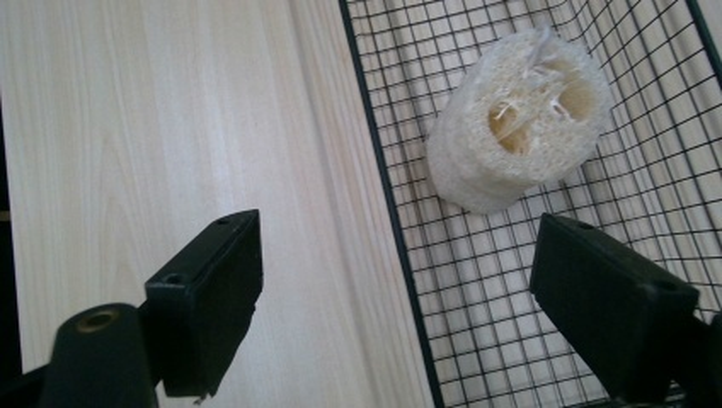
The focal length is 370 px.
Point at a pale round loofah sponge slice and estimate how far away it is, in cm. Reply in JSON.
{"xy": [521, 118], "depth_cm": 14.9}
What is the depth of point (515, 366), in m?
0.210
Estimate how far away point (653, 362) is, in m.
0.065
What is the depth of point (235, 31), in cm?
25.1
